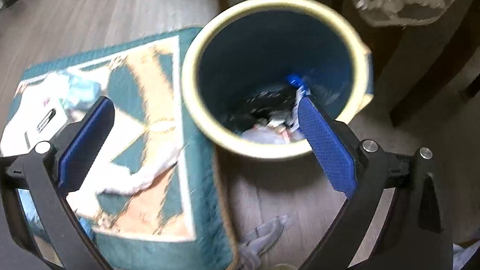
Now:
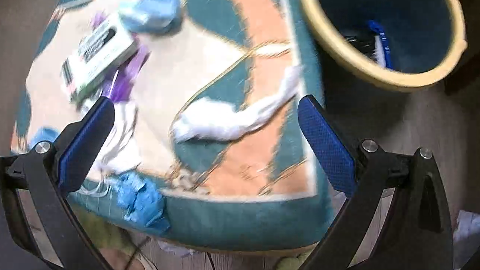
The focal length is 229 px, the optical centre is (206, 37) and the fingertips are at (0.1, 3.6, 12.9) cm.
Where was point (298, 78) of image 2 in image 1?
[178, 150]
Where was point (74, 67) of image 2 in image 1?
[30, 136]
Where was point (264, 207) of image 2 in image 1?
[157, 244]
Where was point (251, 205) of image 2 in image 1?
[148, 242]
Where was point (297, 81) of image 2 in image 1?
[178, 152]
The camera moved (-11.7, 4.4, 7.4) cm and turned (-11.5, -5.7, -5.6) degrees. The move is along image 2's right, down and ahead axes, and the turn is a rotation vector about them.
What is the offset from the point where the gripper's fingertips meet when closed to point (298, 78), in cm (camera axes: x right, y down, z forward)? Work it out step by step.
Match in image 1: (178, 150)
Lens distortion: too large to triangulate
Estimated depth ≈ 21.9 cm
Right of the camera ≈ 9.4 cm
Down from the camera ≈ 4.2 cm
From the fingertips = (right, down, depth) - fingertips = (9.4, 4.2, 21.9) - (0.1, 3.6, 12.9) = (9.3, 0.6, 9.0) cm
Between the fingers? no
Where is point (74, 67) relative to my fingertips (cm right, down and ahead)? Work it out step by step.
Match in image 1: (30, 136)
Lens distortion: too large to triangulate
Estimated depth ≈ 29.3 cm
Right of the camera ≈ -19.4 cm
Down from the camera ≈ 4.4 cm
From the fingertips = (right, down, depth) - fingertips = (-19.4, 4.4, 29.3) - (0.1, 3.6, 12.9) = (-19.5, 0.8, 16.4) cm
Between the fingers? no
